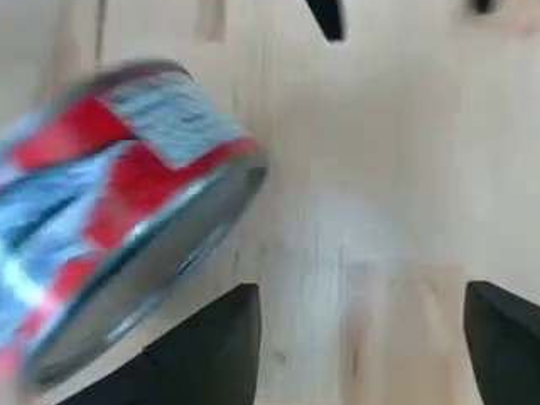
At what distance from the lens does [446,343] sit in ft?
0.60

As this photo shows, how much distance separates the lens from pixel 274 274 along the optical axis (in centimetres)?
18.7

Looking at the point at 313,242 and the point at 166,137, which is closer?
the point at 166,137

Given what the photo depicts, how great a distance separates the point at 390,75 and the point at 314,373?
0.366ft

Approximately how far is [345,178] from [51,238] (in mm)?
112

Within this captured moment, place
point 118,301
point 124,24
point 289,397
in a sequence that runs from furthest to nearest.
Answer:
point 124,24 → point 289,397 → point 118,301

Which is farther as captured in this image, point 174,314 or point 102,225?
point 174,314

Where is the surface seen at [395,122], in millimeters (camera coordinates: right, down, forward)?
(47, -30, 199)

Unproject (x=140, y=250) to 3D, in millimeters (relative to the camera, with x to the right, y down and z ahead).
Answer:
(-25, 9, 110)

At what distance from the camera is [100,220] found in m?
0.11

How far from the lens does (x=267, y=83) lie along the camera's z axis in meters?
0.20

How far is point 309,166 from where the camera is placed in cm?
19.5

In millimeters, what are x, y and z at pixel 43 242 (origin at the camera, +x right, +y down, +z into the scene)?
(-43, 8, 108)

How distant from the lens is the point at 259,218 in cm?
19.1

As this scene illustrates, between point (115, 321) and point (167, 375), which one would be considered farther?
point (115, 321)

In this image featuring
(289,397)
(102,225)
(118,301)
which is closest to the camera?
(102,225)

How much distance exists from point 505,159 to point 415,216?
0.136 feet

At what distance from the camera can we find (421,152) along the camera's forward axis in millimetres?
197

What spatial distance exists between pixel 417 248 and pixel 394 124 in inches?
1.84

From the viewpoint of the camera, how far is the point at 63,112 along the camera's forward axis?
111mm

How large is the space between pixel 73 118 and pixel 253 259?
9.1 cm

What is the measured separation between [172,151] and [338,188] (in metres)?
0.09

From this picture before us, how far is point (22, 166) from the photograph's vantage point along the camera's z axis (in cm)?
10.9
